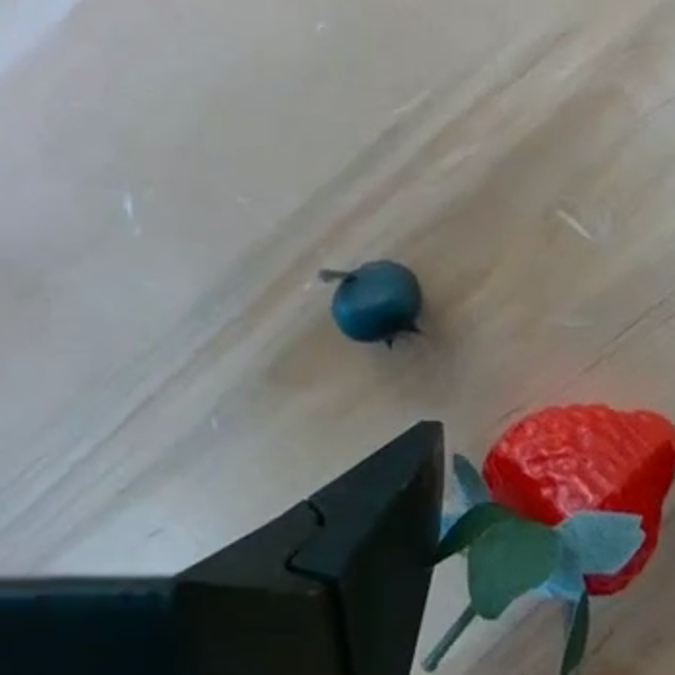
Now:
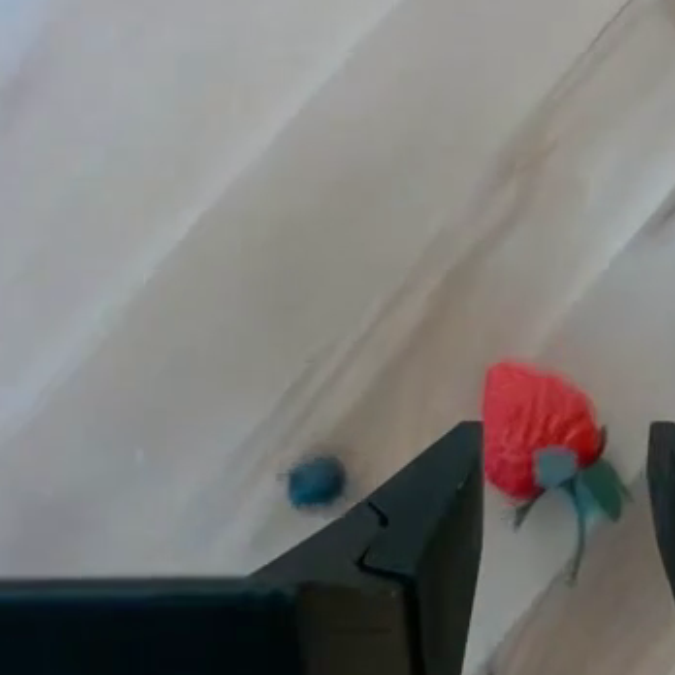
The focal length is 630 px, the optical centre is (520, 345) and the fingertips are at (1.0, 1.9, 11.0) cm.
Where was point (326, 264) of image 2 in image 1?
out of view
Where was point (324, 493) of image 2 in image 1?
[390, 319]
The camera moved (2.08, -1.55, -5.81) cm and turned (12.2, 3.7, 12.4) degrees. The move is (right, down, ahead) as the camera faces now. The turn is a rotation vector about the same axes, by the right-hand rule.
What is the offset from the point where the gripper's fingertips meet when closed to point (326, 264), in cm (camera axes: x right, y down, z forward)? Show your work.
Match in image 1: out of view, so can't triangulate
Estimated depth ≈ 17.2 cm
Right of the camera = (x - centre x) * depth / focal length = (326 - 520) * 17.2 / 630 = -5.3 cm
Down from the camera = (y - centre y) * depth / focal length = (264 - 345) * 17.2 / 630 = -2.2 cm
Offset = (right, down, depth) - fingertips = (-5.3, -2.2, 17.2) - (1.0, 1.9, 11.0) = (-6.3, -4.1, 6.2) cm
Would closing now pinch that exact spot? no
